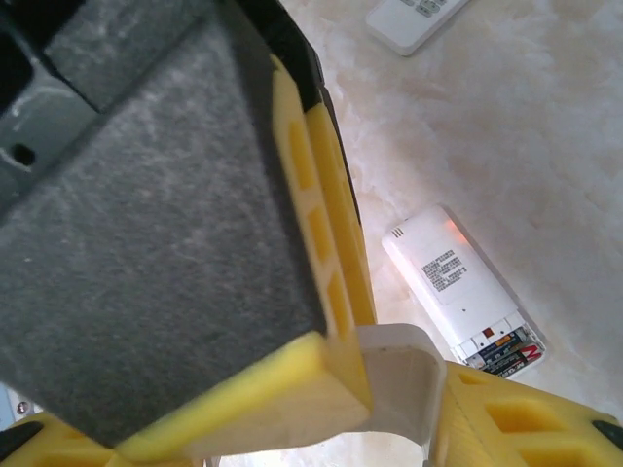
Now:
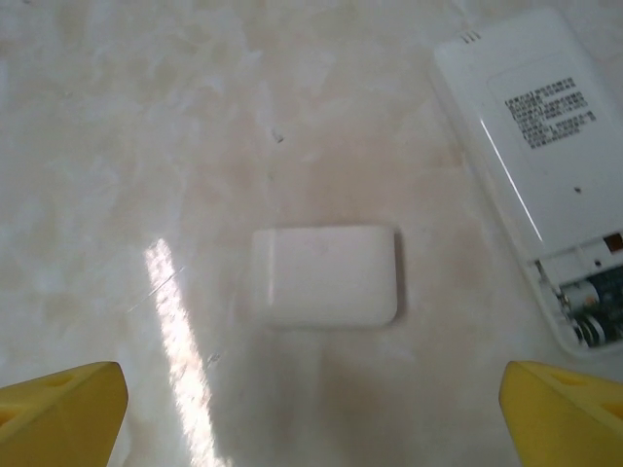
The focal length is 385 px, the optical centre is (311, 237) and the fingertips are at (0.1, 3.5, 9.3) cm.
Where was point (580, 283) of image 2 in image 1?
[475, 356]
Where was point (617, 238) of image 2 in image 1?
[488, 330]
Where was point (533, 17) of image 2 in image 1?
[428, 216]
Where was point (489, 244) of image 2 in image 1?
[432, 339]
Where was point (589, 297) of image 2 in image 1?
[480, 362]
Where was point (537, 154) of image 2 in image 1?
[442, 294]
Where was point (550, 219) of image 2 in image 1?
[455, 326]
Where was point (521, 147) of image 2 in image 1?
[433, 291]
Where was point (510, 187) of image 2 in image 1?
[435, 311]
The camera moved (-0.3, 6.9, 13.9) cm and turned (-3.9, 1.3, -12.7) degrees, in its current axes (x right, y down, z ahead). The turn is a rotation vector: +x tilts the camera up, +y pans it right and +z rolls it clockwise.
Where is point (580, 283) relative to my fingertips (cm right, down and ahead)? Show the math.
Match in image 1: (475, 356)
Lens distortion: small
Without the rotation = (475, 356) rotated by (3.9, -1.3, 12.7) degrees = (435, 358)
Disparity in x = 435 − 580 = -145 px
Pixels from centre = 435 − 311 = 124 px
Depth = (focal length × move right − pixels from centre × move ahead) ÷ disparity = (385 × (-0.3) − 124 × 13.9) ÷ (-145) = (-115.5 − 1723.6) ÷ (-145) = -1839.1 ÷ (-145) = 12.7 cm
Right of the camera = (x − centre x) × depth ÷ focal length = (580 − 311) × 12.7 ÷ 385 = 8.9 cm
Down from the camera = (y − centre y) × depth ÷ focal length = (283 − 237) × 12.7 ÷ 385 = 1.5 cm
From the fingertips = (right, down, depth) − fingertips = (8.9, 1.5, 12.7) − (0.1, 3.5, 9.3) = (8.8, -2.0, 3.4) cm
Between the fingers? no
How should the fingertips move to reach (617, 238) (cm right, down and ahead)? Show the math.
Match in image 1: (488, 330)
Lens distortion: small
Without the rotation = (488, 330) rotated by (3.9, -1.3, 12.7) degrees = (454, 337)
Disparity in x = 454 − 617 = -163 px
Pixels from centre = 454 − 311 = 143 px
Depth = (focal length × move right − pixels from centre × move ahead) ÷ disparity = (385 × (-0.3) − 143 × 13.9) ÷ (-163) = (-115.5 − 1987.7) ÷ (-163) = -2103.2 ÷ (-163) = 12.9 cm
Right of the camera ≈ 10.4 cm
Down from the camera ≈ 0.0 cm
From the fingertips = (right, down, depth) − fingertips = (10.4, 0.0, 12.9) − (0.1, 3.5, 9.3) = (10.3, -3.5, 3.6) cm
Between the fingers? no
